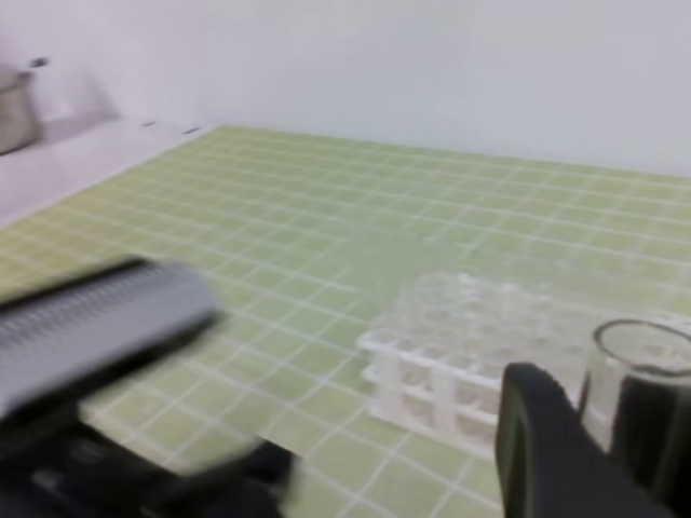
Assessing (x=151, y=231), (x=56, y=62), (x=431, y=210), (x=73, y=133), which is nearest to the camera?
(x=431, y=210)

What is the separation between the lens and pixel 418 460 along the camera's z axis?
43.0 cm

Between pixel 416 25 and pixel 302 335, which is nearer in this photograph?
pixel 302 335

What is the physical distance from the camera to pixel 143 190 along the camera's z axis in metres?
0.958

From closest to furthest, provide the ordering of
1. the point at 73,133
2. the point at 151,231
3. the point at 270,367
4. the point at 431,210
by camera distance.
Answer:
the point at 270,367 < the point at 431,210 < the point at 151,231 < the point at 73,133

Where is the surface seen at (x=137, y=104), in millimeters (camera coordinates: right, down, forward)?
(-398, -352, 1340)

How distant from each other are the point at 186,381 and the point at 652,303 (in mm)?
386

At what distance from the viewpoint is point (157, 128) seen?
126.0 centimetres

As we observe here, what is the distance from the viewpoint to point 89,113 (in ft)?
4.744

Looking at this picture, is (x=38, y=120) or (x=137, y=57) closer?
(x=137, y=57)

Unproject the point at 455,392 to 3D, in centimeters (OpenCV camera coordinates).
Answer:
(7.6, 7.1, 41.0)

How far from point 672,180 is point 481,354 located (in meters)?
0.442

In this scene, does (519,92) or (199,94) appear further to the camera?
(199,94)

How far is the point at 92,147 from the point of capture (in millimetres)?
1218

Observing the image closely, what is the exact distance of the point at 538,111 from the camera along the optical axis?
0.806 metres

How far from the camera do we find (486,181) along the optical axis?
796mm

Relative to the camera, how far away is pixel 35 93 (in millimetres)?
1579

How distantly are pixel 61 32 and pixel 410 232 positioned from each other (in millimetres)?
1053

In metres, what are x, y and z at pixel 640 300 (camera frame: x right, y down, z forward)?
(0.253, 0.019, 0.545)

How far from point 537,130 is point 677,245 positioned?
10.52 inches

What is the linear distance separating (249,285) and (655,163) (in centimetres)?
47.5

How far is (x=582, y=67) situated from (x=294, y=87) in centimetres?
45.8

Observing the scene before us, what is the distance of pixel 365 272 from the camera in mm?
654
